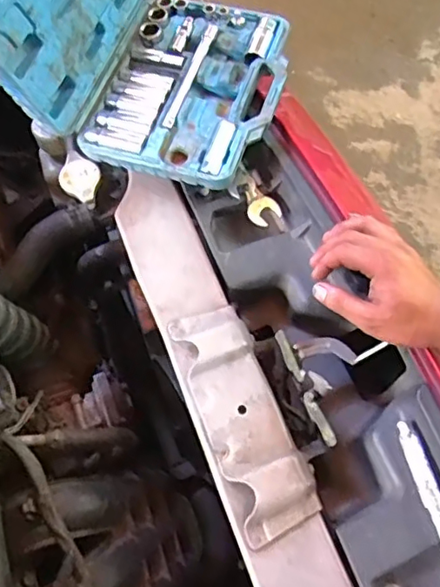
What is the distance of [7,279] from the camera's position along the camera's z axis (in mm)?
688

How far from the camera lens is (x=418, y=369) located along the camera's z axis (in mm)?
522

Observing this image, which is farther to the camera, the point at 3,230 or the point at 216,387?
the point at 3,230

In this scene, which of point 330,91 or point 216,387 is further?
point 330,91

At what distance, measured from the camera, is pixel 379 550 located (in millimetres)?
482

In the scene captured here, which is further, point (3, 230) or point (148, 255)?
point (3, 230)

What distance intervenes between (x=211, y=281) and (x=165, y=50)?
0.283 m

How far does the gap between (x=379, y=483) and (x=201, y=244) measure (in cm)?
27.5

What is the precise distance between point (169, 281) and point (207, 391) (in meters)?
0.114

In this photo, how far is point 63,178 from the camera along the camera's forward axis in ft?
1.987

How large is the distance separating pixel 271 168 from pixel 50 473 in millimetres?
378

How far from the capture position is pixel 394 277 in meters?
0.492

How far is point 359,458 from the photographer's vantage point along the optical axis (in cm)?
54.6

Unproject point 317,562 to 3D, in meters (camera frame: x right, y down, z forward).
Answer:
(0.076, 0.203, 0.474)

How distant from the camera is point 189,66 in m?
0.628

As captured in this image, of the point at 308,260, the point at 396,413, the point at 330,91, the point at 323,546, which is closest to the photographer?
the point at 323,546

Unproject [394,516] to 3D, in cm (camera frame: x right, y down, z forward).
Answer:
(14.3, 17.8, 49.3)

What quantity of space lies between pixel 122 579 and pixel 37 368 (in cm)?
23.1

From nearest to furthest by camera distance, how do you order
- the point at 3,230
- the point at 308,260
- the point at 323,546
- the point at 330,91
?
the point at 323,546, the point at 308,260, the point at 3,230, the point at 330,91

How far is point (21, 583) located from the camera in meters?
0.553

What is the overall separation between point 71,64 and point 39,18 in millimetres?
57

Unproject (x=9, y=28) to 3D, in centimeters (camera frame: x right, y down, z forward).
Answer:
(-19.8, -24.9, 52.0)

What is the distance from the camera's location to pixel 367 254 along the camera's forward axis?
507mm
